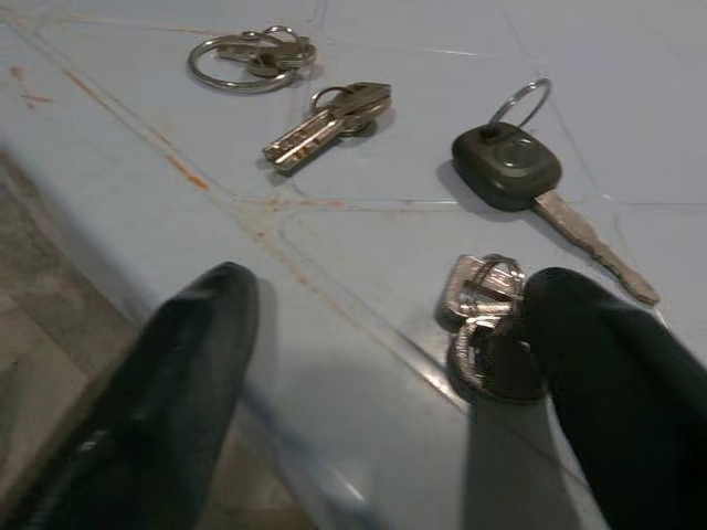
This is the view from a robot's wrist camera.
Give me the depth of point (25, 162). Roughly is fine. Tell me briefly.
Seen from the camera, point (25, 162) lies at a depth of 5 inches.

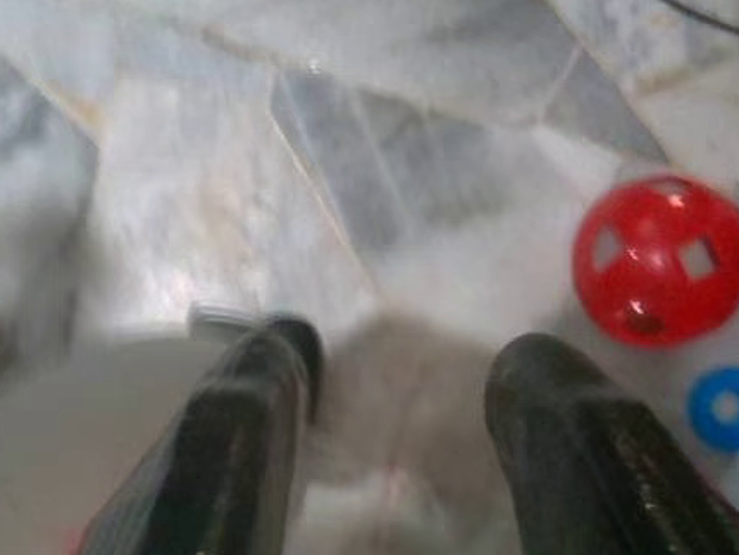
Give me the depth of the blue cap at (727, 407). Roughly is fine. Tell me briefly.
Seen from the camera, the blue cap at (727, 407) lies at a depth of 25 inches.

